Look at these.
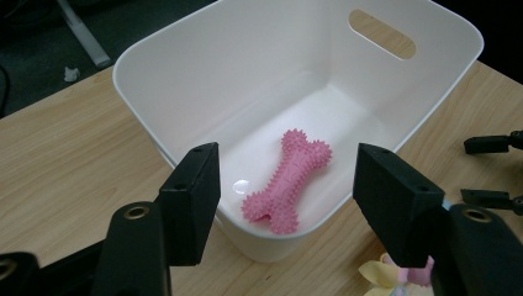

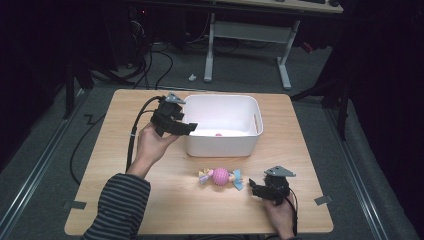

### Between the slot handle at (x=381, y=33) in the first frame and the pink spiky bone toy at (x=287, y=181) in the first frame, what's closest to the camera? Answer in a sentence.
That's the pink spiky bone toy.

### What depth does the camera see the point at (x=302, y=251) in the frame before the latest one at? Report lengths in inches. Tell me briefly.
Around 10.6 inches.

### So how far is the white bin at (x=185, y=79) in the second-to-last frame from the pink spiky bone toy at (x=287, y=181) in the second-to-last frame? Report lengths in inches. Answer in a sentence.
My estimate is 5.6 inches.

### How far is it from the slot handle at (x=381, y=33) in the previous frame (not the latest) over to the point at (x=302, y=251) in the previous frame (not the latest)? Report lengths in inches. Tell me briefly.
About 15.1 inches apart.

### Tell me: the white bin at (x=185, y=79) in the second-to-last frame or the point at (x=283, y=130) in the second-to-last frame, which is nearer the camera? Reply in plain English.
The white bin at (x=185, y=79) in the second-to-last frame, by the look of it.

